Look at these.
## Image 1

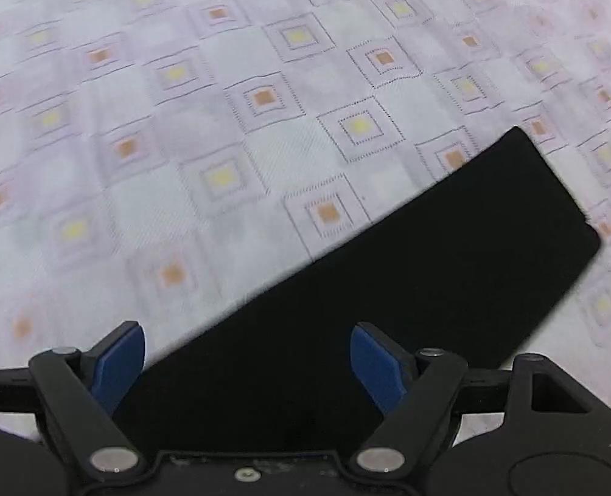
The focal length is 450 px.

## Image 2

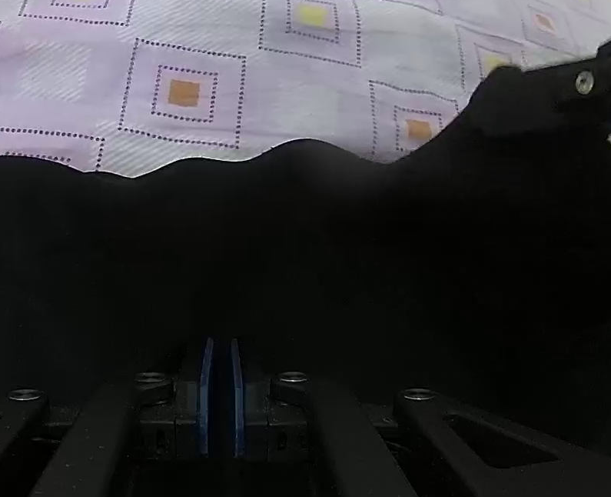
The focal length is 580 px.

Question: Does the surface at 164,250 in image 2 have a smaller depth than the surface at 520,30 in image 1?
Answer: yes

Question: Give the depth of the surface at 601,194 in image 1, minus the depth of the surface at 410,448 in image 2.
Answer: 13.5cm

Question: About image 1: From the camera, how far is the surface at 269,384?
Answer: 16.8cm

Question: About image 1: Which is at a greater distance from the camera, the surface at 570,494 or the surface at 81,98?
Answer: the surface at 81,98

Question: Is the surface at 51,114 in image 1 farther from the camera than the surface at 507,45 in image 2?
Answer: no

